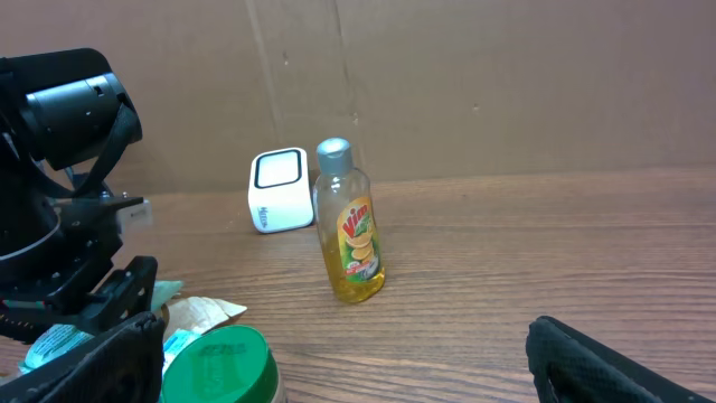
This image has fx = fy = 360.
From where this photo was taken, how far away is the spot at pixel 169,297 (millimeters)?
383 mm.
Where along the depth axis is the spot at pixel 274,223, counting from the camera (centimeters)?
53 cm.
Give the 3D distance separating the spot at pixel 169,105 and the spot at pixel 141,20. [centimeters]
15 cm.
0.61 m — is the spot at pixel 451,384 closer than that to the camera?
Yep.
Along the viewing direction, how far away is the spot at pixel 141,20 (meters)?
0.62 m.
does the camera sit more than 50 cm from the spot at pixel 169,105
Yep.
